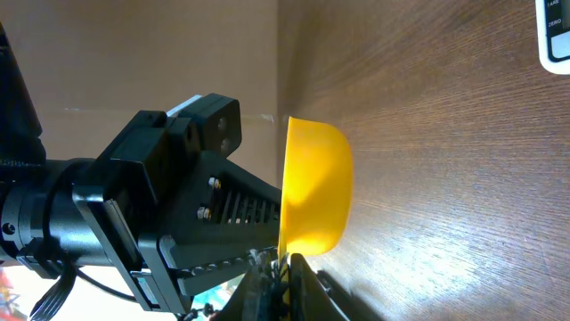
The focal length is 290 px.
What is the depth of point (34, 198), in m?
0.133
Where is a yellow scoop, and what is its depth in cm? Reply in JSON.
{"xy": [317, 173], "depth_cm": 11.5}
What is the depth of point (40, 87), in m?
0.753
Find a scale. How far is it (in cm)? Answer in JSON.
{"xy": [555, 26], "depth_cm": 15.8}
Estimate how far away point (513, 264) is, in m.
0.196
